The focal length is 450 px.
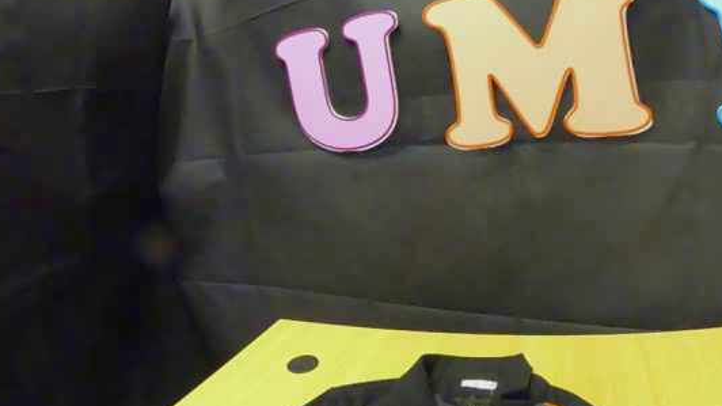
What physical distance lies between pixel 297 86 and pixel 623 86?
619 mm

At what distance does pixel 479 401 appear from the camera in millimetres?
464

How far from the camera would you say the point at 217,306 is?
1.098m

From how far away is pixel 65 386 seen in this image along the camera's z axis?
2.389 ft

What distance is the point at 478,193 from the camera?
2.482 ft

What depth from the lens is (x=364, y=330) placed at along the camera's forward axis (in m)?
0.729

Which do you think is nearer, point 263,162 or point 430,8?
point 430,8

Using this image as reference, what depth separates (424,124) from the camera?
785 millimetres

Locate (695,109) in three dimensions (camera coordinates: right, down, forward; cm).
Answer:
(51.5, -18.8, 54.8)

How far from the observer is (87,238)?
868mm

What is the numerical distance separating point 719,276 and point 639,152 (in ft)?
0.898

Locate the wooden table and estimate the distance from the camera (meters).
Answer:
(721, 398), 0.352 meters

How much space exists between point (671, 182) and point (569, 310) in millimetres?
308

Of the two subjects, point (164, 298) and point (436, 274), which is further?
point (164, 298)

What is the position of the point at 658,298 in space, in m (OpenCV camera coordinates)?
(0.497, 0.169, 0.613)

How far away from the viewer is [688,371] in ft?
1.402

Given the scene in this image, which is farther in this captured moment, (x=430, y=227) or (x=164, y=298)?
(x=164, y=298)

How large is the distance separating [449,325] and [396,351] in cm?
21.2
